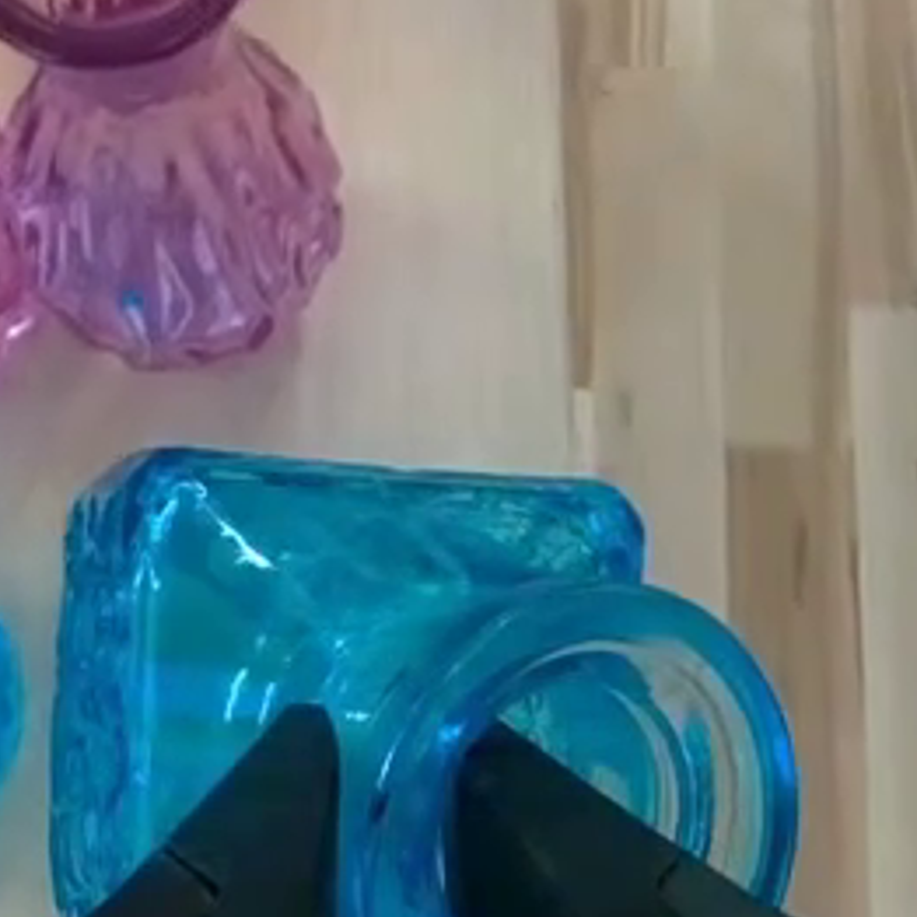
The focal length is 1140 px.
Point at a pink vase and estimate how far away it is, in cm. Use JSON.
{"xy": [169, 141], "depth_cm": 16.4}
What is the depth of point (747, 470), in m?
0.381
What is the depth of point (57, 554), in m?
0.231
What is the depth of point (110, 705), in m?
0.134
